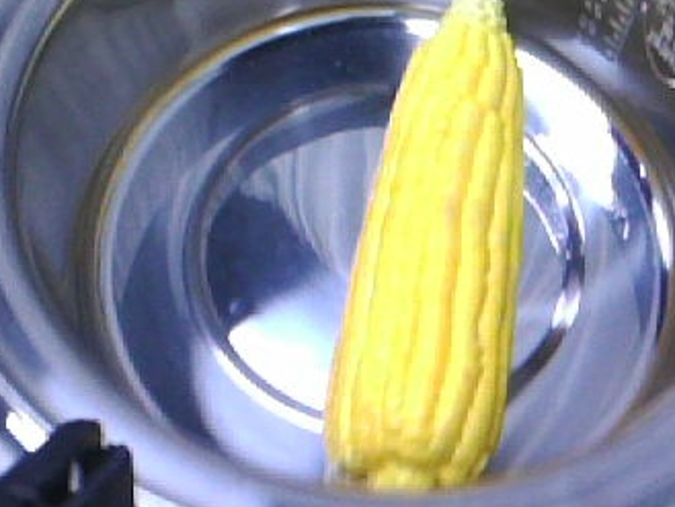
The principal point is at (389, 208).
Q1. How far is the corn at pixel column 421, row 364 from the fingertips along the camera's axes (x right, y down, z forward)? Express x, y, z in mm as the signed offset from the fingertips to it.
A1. (5, 9, 150)

